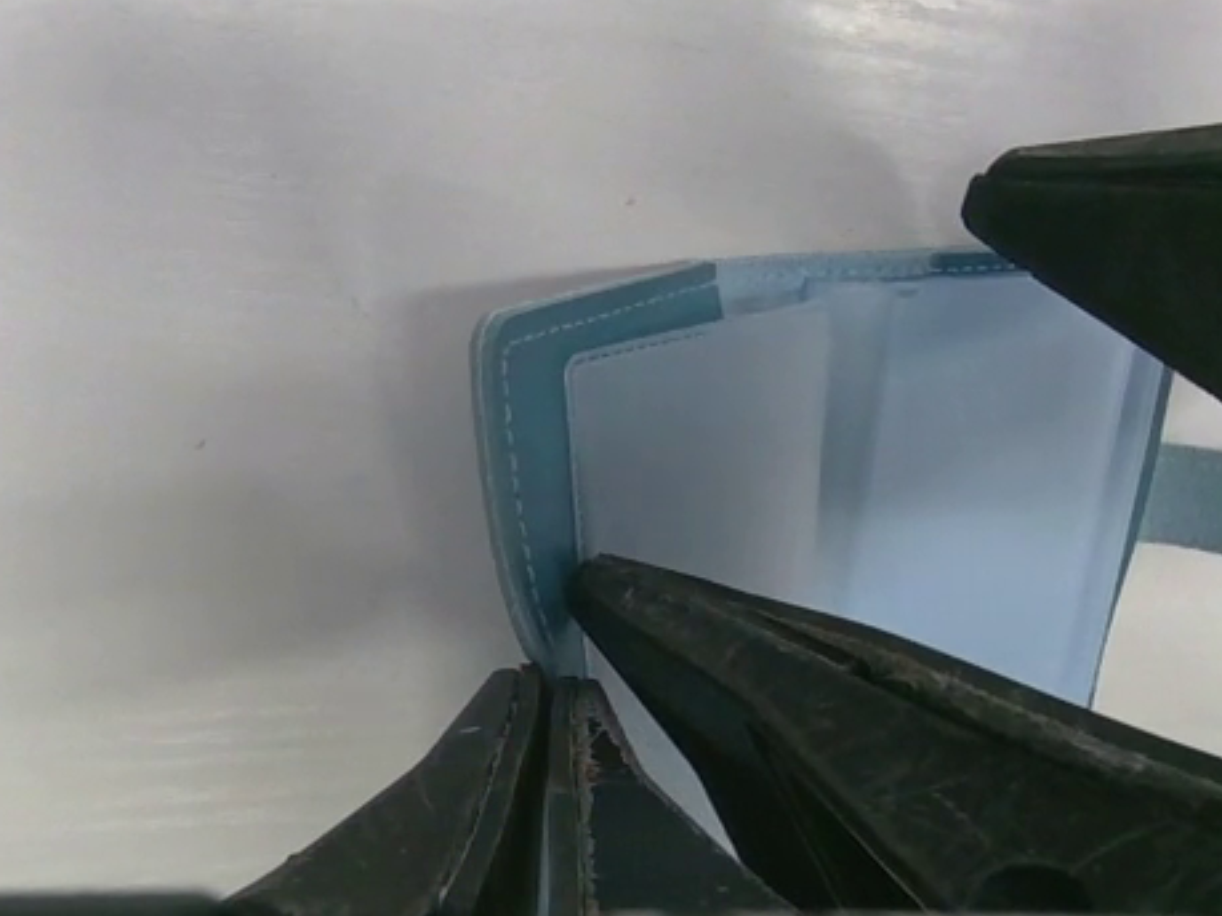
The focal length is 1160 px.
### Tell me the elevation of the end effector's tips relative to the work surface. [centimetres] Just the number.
4

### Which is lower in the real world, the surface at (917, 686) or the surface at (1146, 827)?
surface at (917, 686)

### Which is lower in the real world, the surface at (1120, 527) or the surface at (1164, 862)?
surface at (1120, 527)

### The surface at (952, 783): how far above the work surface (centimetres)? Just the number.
10

